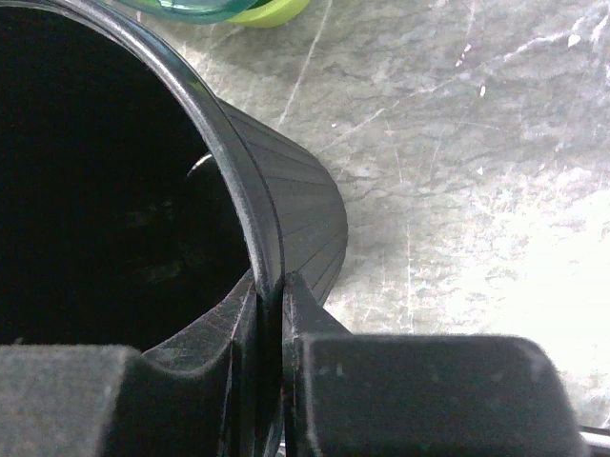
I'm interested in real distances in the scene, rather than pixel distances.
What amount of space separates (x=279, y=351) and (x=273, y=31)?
354mm

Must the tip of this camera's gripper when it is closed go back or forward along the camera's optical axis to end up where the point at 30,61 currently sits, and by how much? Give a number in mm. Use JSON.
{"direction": "forward", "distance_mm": 34}

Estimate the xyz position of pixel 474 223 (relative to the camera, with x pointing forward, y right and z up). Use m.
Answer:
(0.363, 0.147, 0.005)

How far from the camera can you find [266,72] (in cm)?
39.7

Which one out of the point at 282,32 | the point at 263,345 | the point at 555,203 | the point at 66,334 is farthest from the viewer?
the point at 282,32

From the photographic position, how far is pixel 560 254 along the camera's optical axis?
348 millimetres

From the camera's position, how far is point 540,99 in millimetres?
343

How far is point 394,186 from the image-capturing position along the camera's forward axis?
37.6cm

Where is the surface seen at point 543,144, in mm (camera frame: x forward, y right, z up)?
(345, 197, 70)

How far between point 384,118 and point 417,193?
74 mm

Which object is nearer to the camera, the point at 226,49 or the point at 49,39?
the point at 49,39

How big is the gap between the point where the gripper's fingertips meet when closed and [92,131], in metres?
0.168

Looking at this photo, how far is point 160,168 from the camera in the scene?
0.296 meters

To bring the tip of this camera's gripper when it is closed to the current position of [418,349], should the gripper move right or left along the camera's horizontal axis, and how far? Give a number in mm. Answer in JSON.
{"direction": "right", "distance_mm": 19}

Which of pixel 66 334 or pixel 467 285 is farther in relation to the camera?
pixel 467 285

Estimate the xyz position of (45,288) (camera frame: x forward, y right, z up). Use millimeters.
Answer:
(260, -168, -39)

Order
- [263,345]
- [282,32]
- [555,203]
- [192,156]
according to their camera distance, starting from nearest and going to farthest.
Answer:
[263,345], [192,156], [555,203], [282,32]

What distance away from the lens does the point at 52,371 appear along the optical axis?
1.26 inches

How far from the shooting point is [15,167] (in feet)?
0.762

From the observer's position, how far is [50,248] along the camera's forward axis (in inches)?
10.33

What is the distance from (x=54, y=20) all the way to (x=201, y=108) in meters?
0.081

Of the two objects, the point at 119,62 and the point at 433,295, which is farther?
the point at 433,295

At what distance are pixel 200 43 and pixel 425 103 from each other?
0.752ft

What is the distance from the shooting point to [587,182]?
33.9 cm

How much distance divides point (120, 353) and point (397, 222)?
35.6cm

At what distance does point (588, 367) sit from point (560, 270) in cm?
8.4

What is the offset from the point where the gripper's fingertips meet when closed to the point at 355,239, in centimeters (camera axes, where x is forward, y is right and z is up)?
(24.0, 5.8, 0.8)
